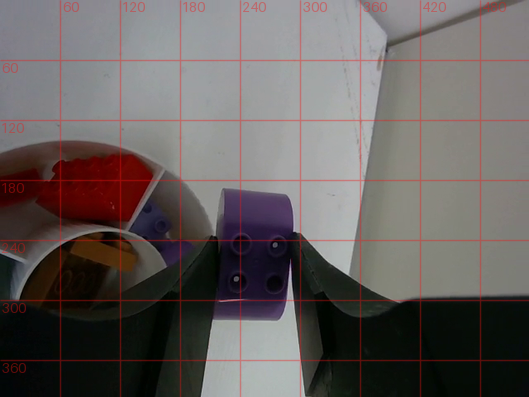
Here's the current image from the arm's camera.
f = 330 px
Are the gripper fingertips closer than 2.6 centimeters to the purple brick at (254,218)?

Yes

